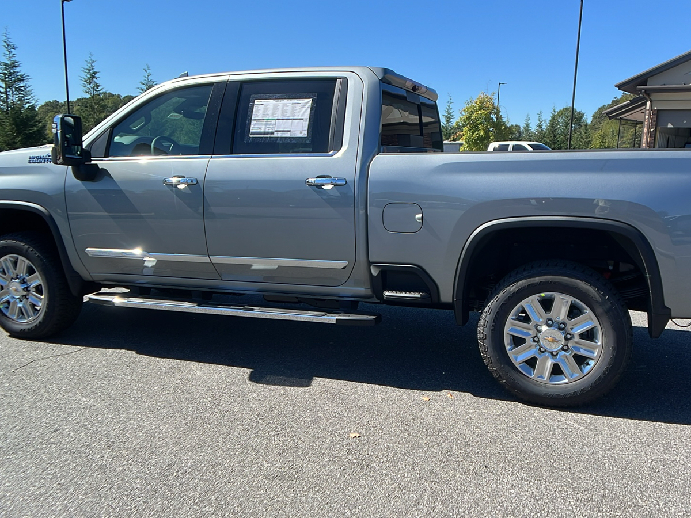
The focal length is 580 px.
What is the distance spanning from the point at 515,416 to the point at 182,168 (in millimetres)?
2790

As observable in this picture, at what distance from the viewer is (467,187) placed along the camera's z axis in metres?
3.42

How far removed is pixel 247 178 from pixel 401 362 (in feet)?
5.71

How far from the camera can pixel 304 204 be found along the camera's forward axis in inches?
150

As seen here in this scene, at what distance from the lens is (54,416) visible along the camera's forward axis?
136 inches

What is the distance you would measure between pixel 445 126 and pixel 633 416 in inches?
2148

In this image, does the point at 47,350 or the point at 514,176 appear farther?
the point at 47,350

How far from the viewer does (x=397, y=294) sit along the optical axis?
3.79m

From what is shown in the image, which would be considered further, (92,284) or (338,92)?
(92,284)

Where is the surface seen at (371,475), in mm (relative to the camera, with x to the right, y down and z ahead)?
(123, 1031, 2751)

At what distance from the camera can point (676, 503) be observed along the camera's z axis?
2458mm

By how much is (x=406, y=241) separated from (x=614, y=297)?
49.9 inches

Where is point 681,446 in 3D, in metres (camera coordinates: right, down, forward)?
(1.76, 0.99, 2.96)

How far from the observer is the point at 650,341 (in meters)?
4.66

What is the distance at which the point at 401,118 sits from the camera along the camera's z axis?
443 cm

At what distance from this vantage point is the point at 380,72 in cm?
400

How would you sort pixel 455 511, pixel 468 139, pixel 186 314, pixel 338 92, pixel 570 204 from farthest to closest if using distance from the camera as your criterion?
pixel 468 139, pixel 186 314, pixel 338 92, pixel 570 204, pixel 455 511

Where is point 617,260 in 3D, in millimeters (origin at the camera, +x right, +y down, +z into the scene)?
(1714, 9, 3567)

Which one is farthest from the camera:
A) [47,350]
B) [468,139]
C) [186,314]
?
[468,139]

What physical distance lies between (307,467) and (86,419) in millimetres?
1423

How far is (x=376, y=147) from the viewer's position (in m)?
3.80

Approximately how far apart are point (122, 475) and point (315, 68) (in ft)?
9.24

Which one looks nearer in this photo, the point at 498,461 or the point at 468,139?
the point at 498,461
